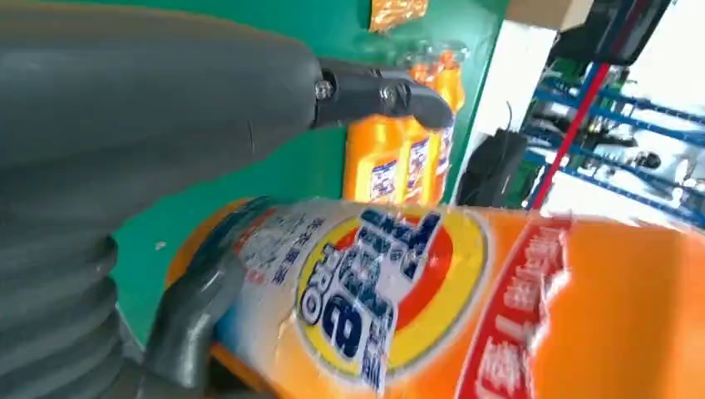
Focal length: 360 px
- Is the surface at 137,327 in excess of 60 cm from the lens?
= No.
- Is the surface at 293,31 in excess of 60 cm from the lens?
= No.
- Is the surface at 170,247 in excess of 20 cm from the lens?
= Yes.
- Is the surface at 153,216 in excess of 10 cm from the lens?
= Yes.
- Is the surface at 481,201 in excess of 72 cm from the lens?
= Yes.
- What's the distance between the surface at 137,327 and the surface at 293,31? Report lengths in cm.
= 30
